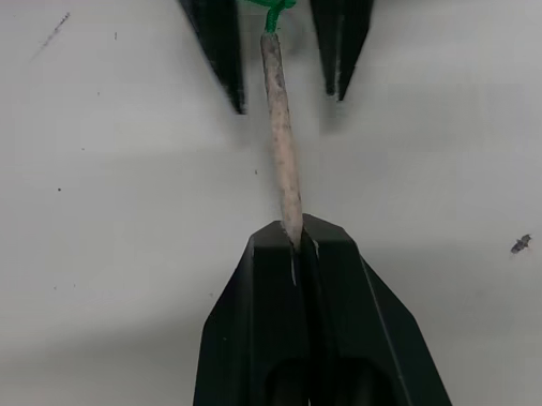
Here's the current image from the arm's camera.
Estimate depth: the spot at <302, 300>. 6.6 cm
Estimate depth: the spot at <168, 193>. 11.5 cm
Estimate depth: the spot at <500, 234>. 11.7 cm
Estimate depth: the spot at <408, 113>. 12.5 cm
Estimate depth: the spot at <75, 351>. 10.2 cm
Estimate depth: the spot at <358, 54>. 9.8 cm
